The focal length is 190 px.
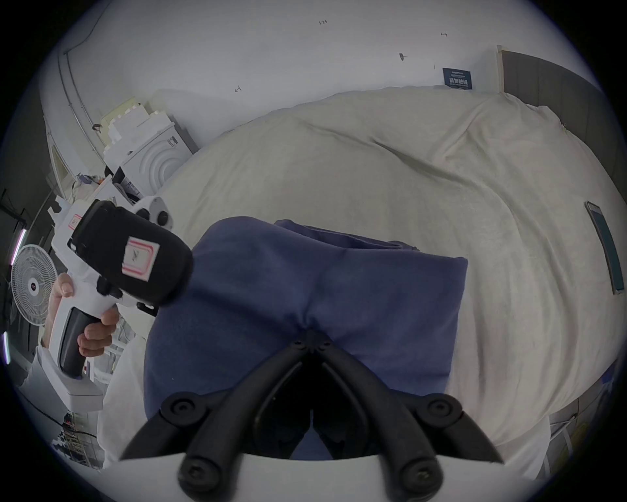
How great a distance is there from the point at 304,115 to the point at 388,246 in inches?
23.66

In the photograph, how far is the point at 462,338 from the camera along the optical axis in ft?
0.305

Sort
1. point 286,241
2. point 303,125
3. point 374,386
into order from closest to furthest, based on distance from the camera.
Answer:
1. point 374,386
2. point 286,241
3. point 303,125

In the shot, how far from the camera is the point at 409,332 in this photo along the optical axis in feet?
0.334

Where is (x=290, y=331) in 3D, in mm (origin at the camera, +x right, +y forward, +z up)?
(-15, 115, -53)

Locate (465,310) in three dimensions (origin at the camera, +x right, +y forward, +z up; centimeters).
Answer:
(11.1, 10.1, -4.3)

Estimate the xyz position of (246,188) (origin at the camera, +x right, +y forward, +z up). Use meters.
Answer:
(-0.117, 0.300, 0.111)

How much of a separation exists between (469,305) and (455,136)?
282mm

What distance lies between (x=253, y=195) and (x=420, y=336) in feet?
0.927

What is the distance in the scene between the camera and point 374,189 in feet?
0.652

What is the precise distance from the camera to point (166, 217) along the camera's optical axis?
0.140 m

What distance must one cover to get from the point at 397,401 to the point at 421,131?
1.203ft

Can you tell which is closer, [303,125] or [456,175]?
[456,175]

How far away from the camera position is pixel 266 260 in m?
0.135

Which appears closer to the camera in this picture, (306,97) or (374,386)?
(374,386)

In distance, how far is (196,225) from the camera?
0.975 feet

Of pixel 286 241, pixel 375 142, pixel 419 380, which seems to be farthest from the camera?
pixel 375 142

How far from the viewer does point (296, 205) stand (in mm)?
226

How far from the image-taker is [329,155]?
27.3cm

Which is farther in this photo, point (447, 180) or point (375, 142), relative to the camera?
point (375, 142)

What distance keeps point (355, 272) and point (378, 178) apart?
142 mm

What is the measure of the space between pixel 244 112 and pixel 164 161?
0.670 meters

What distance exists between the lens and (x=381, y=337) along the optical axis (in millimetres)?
103
